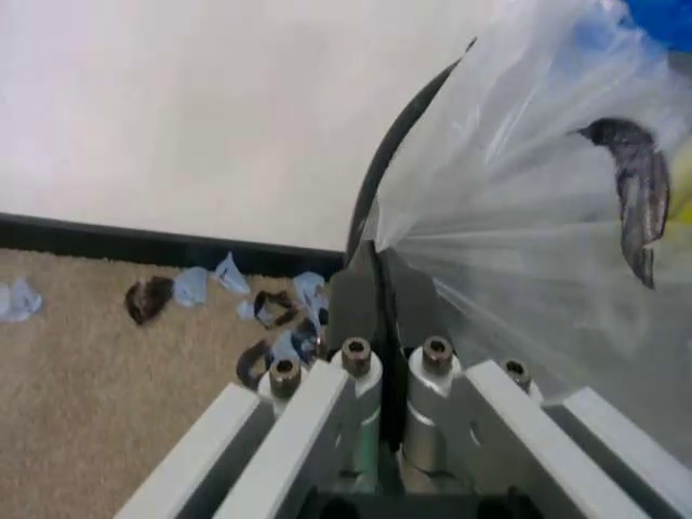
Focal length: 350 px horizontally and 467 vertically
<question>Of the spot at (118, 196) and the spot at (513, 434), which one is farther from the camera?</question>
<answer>spot at (118, 196)</answer>
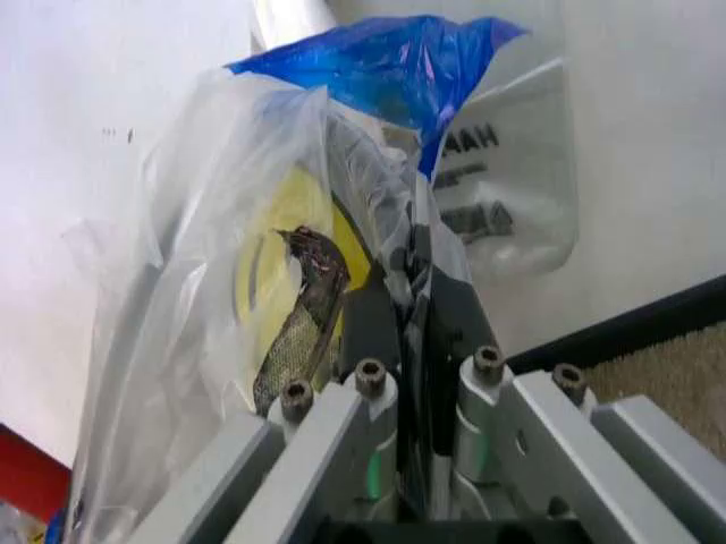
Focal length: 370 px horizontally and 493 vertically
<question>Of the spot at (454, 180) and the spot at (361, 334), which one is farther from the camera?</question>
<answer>spot at (454, 180)</answer>
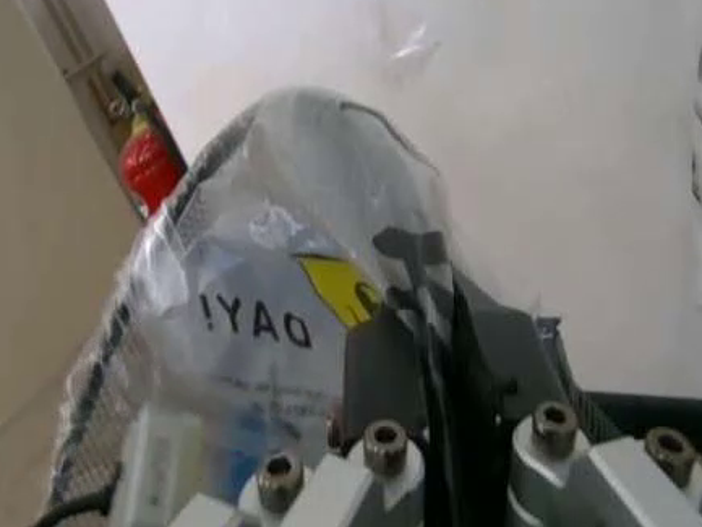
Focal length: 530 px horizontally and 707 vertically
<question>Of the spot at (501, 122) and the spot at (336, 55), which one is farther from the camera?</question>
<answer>spot at (336, 55)</answer>
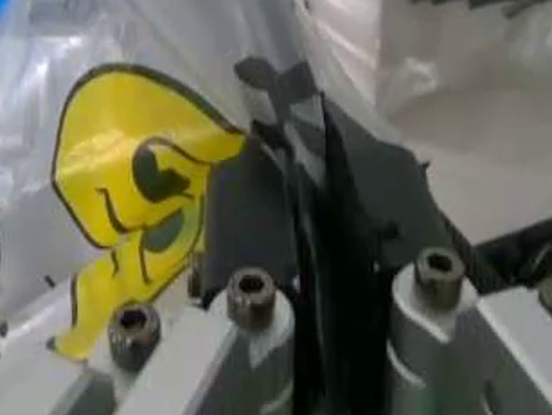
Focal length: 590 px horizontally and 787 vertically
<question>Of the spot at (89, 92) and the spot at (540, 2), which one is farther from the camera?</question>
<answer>spot at (540, 2)</answer>
